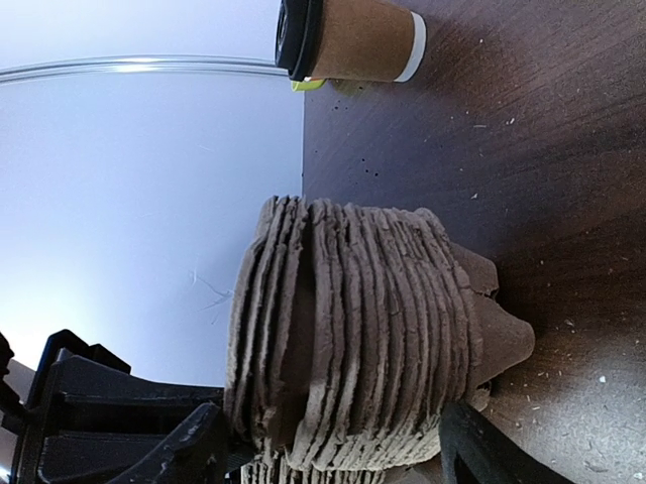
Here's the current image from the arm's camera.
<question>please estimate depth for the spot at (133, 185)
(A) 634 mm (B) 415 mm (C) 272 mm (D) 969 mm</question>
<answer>A</answer>
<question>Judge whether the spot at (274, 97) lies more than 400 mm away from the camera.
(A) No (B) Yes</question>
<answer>B</answer>
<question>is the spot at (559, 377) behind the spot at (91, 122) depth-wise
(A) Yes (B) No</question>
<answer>B</answer>
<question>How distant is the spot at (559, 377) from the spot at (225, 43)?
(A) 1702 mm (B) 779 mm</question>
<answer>B</answer>
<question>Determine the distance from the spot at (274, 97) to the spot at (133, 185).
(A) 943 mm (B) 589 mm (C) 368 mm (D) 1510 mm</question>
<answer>C</answer>
